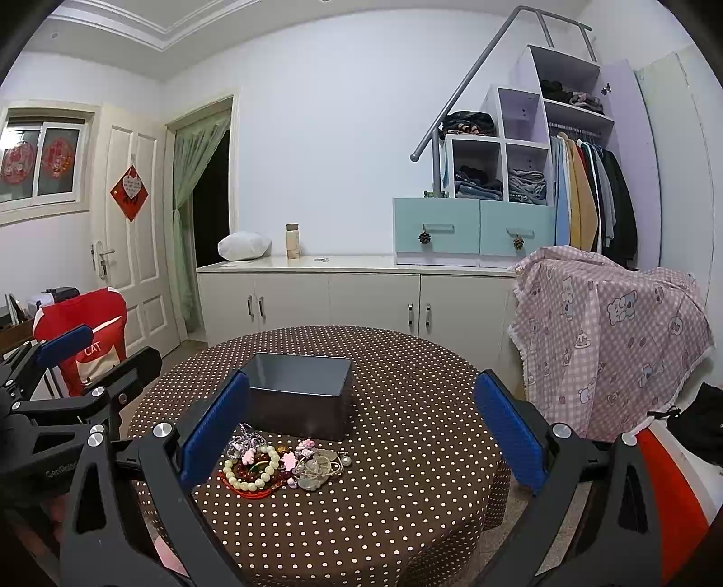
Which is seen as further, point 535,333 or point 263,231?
point 263,231

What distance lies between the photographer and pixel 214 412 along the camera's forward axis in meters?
0.08

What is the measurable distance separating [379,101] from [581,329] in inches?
59.01

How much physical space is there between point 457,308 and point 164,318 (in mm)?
2180

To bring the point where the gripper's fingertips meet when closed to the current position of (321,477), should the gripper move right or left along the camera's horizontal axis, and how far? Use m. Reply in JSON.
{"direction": "left", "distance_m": 0.039}

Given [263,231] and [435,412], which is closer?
[435,412]

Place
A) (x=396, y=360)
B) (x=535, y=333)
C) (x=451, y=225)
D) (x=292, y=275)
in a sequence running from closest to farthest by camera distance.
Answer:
(x=396, y=360) < (x=535, y=333) < (x=451, y=225) < (x=292, y=275)

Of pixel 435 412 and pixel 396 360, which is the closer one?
pixel 435 412

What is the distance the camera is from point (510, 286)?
39.66 inches

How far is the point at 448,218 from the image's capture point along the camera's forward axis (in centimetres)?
109.4

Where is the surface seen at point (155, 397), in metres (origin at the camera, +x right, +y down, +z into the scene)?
(-0.332, 0.166, 0.339)

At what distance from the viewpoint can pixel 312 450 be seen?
268 mm

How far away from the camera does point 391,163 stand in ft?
4.62

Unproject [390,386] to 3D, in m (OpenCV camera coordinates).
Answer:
(0.045, 0.139, 0.408)

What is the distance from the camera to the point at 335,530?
0.576ft

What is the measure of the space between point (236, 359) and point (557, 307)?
932 mm

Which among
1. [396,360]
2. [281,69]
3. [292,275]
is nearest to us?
[396,360]

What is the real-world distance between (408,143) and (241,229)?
118.4cm

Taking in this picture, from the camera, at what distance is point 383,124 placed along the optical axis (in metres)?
1.36

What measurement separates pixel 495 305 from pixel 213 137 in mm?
2277

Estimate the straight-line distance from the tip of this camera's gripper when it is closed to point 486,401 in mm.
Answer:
59

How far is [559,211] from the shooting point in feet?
3.06

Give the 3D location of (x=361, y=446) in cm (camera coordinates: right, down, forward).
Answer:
(0.1, 17.3, 28.7)

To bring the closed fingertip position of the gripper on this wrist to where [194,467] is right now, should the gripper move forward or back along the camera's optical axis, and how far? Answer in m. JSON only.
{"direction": "back", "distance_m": 0.071}

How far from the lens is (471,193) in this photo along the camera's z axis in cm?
106.3

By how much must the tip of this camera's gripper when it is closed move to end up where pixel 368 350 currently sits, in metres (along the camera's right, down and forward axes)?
(0.013, 0.071, 0.411)

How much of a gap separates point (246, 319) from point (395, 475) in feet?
3.98
